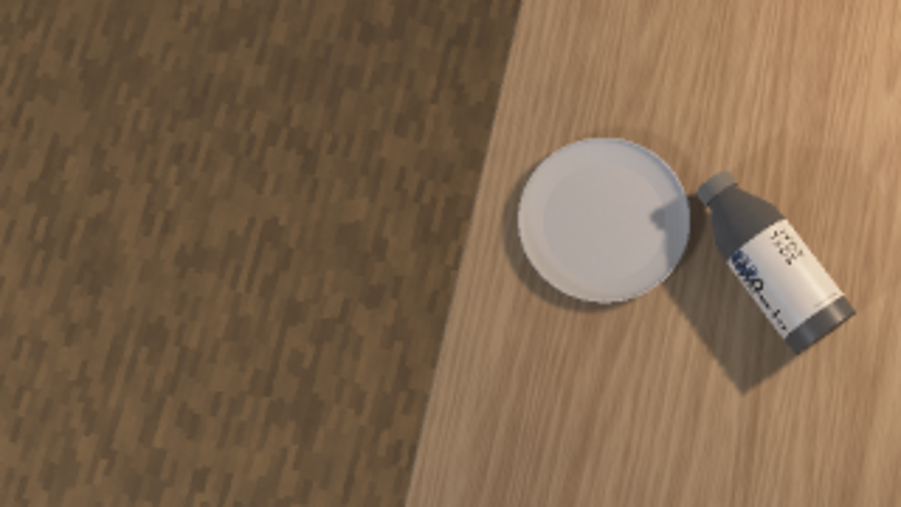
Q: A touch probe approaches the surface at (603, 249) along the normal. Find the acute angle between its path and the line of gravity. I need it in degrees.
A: roughly 0°
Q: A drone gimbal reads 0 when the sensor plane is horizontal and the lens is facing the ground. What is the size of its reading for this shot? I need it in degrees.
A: roughly 16°
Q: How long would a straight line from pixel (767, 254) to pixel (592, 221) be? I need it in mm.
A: roughly 144 millimeters
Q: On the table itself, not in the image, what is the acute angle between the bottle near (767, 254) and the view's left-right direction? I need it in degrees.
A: roughly 57°
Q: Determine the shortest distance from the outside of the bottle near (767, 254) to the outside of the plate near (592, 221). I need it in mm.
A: roughly 11 millimeters
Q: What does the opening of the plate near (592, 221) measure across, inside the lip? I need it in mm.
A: roughly 131 millimeters
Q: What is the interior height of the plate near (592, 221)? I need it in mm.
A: roughly 8 millimeters
